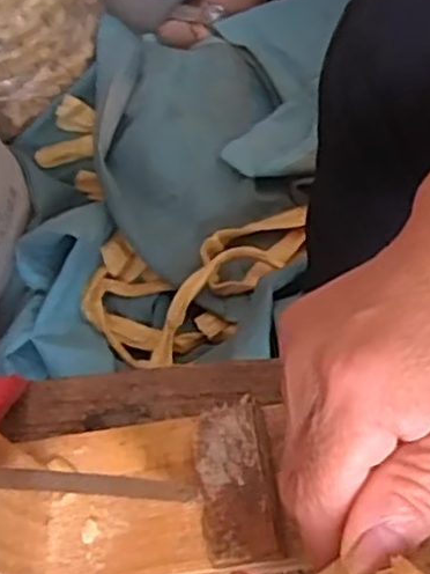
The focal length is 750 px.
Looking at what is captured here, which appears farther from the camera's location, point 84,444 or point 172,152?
point 172,152

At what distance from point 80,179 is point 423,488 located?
706 mm

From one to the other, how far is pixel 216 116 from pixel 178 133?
4.6 cm

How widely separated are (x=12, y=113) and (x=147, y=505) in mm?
642

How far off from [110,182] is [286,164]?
0.609 feet

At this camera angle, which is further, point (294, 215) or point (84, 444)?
point (294, 215)

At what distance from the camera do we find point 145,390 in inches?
14.19

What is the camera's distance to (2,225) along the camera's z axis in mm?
724

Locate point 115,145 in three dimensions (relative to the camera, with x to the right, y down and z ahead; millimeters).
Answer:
(-107, -153, 787)

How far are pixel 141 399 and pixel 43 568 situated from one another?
8.3 cm

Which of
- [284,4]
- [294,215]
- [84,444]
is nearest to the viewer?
[84,444]

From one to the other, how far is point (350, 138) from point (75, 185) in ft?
1.77

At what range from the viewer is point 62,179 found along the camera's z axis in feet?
2.80

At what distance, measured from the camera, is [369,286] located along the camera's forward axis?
25.3 centimetres

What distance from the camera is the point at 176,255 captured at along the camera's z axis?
2.417 feet

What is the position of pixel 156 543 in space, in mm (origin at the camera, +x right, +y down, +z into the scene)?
(-23, 96, 307)

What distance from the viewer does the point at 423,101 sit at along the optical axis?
1.086ft

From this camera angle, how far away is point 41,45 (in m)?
0.81

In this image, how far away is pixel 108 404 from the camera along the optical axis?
35.9 centimetres

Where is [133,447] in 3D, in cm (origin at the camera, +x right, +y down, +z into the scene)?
(-3.4, 6.5, 32.6)

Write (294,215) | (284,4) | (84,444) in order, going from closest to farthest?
(84,444) → (294,215) → (284,4)

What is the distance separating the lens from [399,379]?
22.0 centimetres
